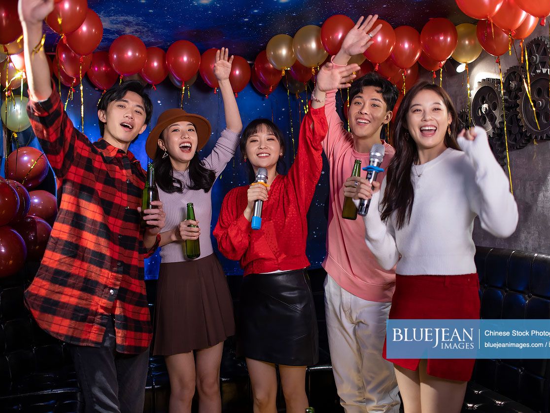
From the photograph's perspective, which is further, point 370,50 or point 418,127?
point 370,50

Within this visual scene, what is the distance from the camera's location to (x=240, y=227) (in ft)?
7.41

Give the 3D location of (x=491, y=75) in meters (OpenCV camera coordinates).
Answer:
(1.59, -0.97, 3.52)

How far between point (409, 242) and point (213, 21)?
2.45 meters

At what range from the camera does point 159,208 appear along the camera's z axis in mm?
1966

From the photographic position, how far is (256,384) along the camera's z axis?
2302mm

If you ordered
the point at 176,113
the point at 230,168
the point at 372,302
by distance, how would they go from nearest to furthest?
the point at 372,302
the point at 176,113
the point at 230,168

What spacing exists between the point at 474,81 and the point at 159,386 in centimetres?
316

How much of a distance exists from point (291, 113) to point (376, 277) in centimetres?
287

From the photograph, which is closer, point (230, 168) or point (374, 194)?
point (374, 194)

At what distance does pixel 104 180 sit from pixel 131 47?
5.57ft

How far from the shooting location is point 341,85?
2.11m

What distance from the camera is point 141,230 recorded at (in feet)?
6.66

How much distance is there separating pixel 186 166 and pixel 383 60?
1.61 meters

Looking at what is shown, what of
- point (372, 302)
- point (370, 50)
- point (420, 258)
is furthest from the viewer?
point (370, 50)

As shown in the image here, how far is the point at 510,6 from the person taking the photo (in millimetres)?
2570

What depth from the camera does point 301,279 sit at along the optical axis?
2.32 metres

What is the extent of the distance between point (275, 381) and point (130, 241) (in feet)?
3.30

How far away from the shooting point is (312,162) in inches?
88.3

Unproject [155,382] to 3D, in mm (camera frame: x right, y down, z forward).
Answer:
(-743, 1092, 3001)

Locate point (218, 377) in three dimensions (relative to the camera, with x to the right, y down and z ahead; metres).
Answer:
(-0.28, 0.85, 2.39)

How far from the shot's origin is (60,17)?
2333mm

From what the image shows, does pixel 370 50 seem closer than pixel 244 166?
Yes
